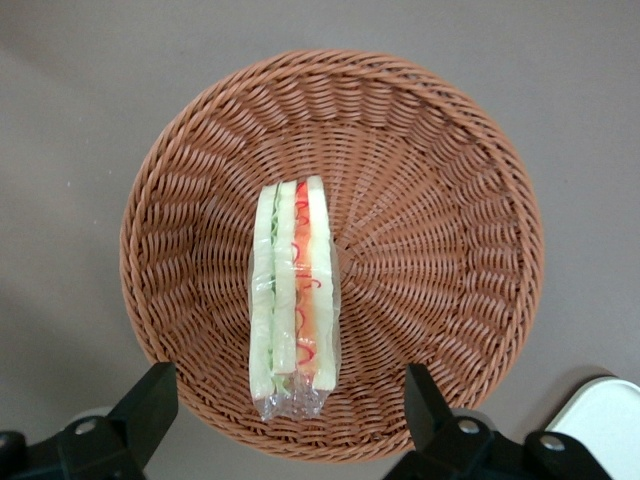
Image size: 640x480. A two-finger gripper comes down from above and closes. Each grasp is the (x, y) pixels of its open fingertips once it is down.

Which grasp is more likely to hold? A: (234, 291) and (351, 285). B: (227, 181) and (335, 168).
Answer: A

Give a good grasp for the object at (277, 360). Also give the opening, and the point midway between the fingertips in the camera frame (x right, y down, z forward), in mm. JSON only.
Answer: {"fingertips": [[232, 296], [352, 279]], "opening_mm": 74, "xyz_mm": [-19, 26, 235]}

